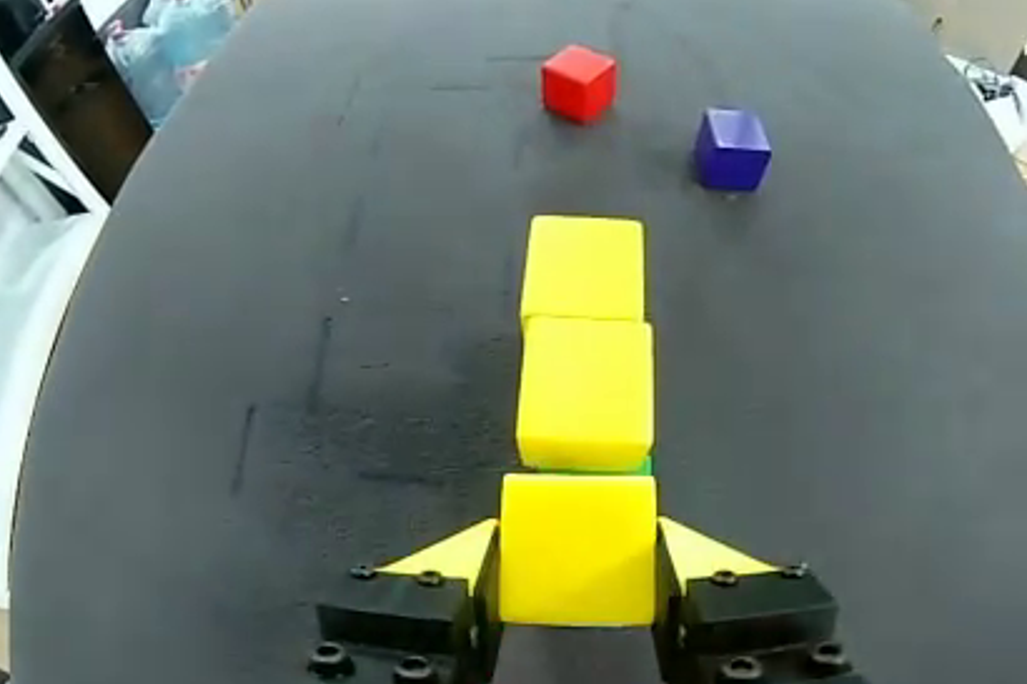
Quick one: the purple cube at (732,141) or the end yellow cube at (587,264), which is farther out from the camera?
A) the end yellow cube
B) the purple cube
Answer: B
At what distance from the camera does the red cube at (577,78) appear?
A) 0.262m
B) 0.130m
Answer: A
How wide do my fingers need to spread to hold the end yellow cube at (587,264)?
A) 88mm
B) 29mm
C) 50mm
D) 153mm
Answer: B
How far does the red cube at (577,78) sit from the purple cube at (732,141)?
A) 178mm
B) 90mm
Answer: B
